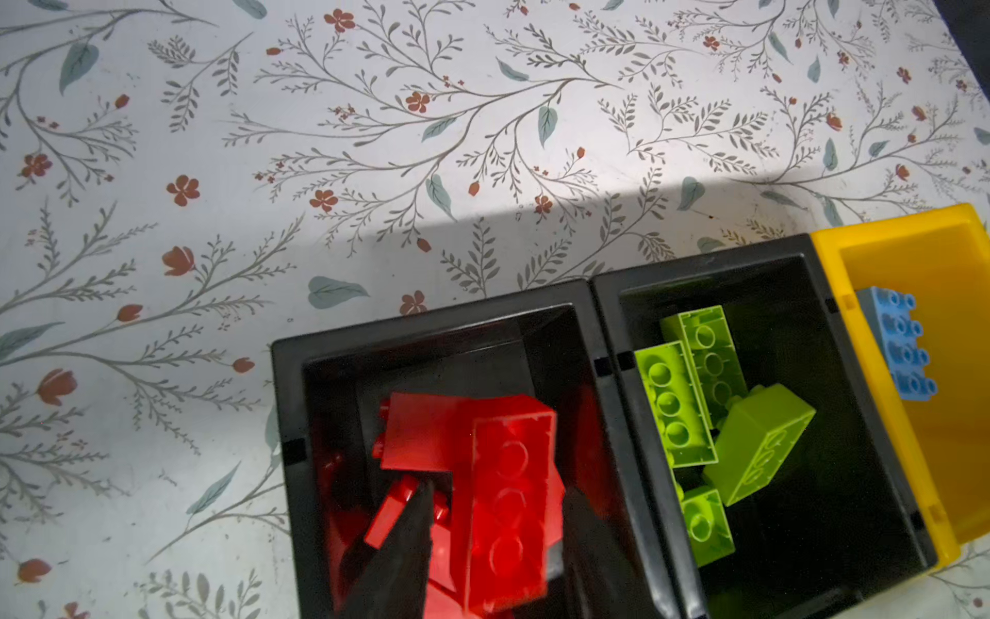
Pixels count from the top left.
How far to the left or right of where the gripper is pointing is the red lego at pixel (x=512, y=483)?
Answer: 0.3 inches right
tcp to the red lego at pixel (x=512, y=483) along the approach axis, how far
[A] 1.2 inches
[B] 0.3 inches
[C] 2.4 inches
[D] 0.6 inches
Answer: A
